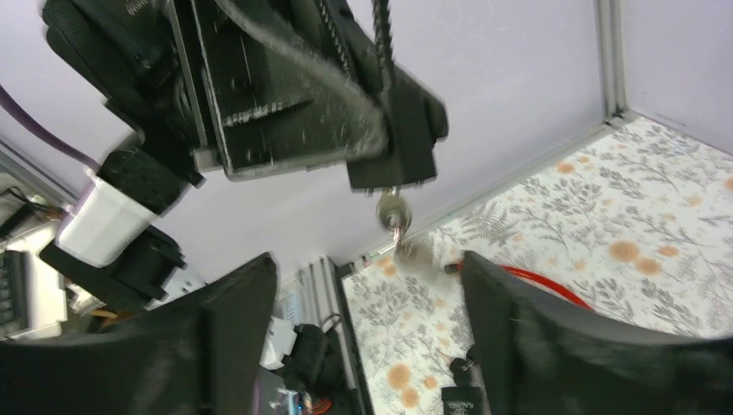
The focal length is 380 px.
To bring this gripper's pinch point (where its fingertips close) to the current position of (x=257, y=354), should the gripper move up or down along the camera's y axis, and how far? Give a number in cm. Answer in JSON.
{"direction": "down", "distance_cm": 2.9}

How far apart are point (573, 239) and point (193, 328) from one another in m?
0.673

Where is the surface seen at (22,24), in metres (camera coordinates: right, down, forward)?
(-0.483, -0.260, 0.515)

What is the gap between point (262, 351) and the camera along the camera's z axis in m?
0.127

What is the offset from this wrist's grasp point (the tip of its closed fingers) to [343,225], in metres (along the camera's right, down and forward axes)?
(-0.060, 0.012, 0.706)

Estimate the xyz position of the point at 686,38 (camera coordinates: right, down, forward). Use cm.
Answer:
(50.2, -27.5, 58.7)

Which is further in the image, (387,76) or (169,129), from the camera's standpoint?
(169,129)

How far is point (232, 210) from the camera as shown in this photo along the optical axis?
0.770m

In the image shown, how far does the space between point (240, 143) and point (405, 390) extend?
539 millimetres

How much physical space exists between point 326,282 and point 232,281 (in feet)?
2.426

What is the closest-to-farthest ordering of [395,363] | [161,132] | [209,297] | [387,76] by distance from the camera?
[209,297] → [387,76] → [161,132] → [395,363]

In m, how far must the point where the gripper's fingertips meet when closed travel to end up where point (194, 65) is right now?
0.111

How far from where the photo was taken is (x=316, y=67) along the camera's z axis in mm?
123

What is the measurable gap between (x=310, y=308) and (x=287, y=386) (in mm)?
237

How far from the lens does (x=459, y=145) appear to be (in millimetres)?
801

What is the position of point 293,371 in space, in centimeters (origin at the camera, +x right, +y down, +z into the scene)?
(-11.0, 23.0, 53.7)

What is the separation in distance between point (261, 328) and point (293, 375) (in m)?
0.467

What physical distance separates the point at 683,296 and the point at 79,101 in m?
0.931

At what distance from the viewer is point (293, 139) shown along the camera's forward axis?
144mm

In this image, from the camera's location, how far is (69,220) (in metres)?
0.364

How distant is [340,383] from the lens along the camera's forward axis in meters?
0.626

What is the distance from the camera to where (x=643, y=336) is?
63 mm

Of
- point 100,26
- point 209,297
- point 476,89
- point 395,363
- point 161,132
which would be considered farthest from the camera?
point 476,89

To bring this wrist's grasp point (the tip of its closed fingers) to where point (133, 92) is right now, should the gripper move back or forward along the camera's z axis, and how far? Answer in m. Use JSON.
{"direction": "forward", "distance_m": 0.085}

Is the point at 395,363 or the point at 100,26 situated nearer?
the point at 100,26

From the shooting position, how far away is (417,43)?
2.166 ft

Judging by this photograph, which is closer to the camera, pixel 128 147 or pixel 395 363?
pixel 128 147
